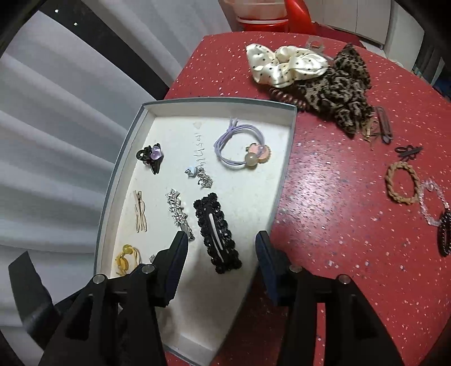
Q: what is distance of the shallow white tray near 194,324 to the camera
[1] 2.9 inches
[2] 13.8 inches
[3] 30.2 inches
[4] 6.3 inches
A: 4
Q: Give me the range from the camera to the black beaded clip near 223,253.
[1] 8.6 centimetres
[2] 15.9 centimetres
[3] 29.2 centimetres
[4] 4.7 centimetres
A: 2
